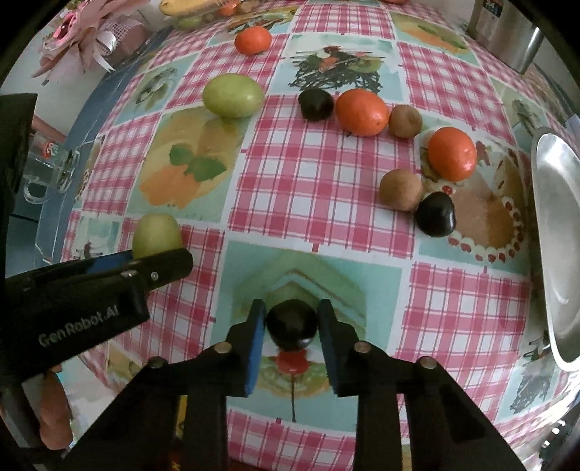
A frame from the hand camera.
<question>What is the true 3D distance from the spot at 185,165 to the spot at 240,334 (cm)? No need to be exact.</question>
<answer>A string stretched from the spot at 185,165 to the spot at 240,334 would measure 14 cm.</answer>
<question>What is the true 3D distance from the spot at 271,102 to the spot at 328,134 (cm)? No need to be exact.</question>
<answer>A string stretched from the spot at 271,102 to the spot at 328,134 would measure 6 cm.</answer>
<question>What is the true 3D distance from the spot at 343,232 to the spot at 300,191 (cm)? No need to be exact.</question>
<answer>A string stretched from the spot at 343,232 to the spot at 300,191 would measure 4 cm.</answer>
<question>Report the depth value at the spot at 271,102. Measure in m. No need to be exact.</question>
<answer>The range from the camera to the spot at 271,102 is 0.15 m.</answer>
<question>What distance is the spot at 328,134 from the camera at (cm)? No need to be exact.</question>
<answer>Looking through the camera, the spot at 328,134 is about 14 cm away.</answer>
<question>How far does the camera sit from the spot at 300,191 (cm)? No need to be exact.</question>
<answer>Looking through the camera, the spot at 300,191 is about 14 cm away.</answer>
